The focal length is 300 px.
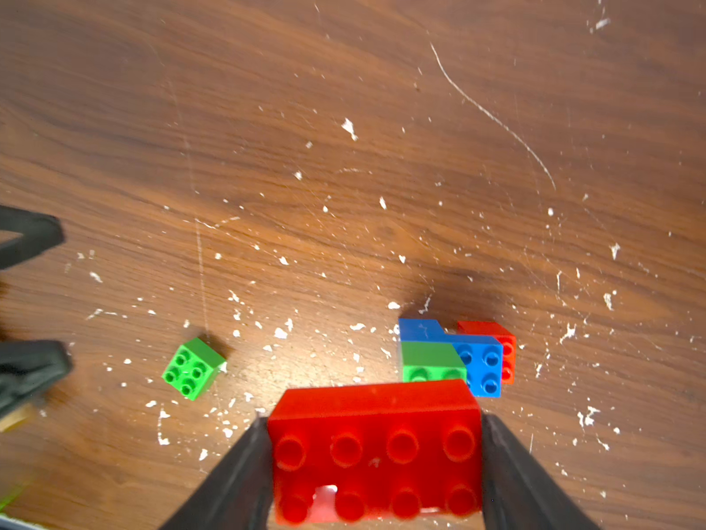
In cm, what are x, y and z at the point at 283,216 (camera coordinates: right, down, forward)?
(-5.6, -3.7, 24.9)

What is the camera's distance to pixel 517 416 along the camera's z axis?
23.2 cm

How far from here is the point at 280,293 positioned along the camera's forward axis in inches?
9.91

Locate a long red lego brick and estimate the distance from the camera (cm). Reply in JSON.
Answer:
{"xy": [375, 441], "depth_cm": 8.1}

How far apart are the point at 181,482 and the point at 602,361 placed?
368 mm

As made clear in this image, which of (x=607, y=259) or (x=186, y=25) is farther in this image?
(x=186, y=25)

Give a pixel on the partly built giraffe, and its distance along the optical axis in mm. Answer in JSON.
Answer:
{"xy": [452, 357], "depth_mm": 155}

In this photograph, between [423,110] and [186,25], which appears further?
[186,25]

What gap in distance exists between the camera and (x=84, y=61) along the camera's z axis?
0.867ft

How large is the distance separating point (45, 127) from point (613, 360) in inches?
19.82

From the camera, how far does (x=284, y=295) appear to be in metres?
0.251

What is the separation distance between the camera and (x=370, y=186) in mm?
239

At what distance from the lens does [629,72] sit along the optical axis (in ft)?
0.691

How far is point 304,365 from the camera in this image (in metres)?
0.252

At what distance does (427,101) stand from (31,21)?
340 mm

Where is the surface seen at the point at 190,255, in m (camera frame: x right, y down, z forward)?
(-0.137, -0.007, 0.260)

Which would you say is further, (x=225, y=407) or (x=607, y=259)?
(x=225, y=407)

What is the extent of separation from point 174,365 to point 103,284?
0.098 m

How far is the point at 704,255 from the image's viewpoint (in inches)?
8.21
